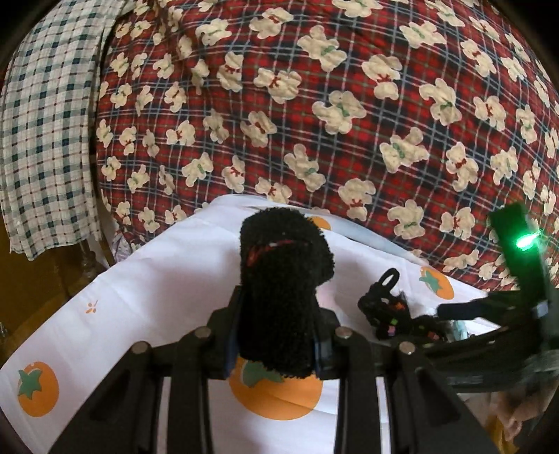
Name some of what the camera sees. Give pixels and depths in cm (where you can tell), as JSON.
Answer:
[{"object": "fuzzy black sock", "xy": [283, 293], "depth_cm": 8.9}, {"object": "blue checked fabric", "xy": [45, 122]}, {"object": "white persimmon-print cloth", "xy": [168, 279], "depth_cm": 20.4}]

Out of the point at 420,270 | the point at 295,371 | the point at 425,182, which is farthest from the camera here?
the point at 420,270

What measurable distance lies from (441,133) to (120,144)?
2.288 feet

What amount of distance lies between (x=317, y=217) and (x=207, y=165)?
25.7cm

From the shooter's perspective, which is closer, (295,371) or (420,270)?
(295,371)

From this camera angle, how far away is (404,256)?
1.102ft

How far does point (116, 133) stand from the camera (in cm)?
40.9

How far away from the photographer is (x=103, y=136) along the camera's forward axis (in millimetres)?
405

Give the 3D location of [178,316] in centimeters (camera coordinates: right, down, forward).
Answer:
(-8.7, 7.1, 17.2)

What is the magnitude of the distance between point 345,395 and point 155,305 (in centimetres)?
18.2

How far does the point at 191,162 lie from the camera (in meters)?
0.428

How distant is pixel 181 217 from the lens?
49.9cm

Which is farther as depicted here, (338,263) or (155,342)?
(338,263)

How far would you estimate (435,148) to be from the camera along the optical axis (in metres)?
0.223

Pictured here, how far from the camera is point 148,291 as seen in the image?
184 millimetres

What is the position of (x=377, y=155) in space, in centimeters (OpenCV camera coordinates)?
(15.1, -12.1, 26.7)

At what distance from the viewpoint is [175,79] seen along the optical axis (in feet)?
1.153

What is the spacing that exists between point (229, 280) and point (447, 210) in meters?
0.343
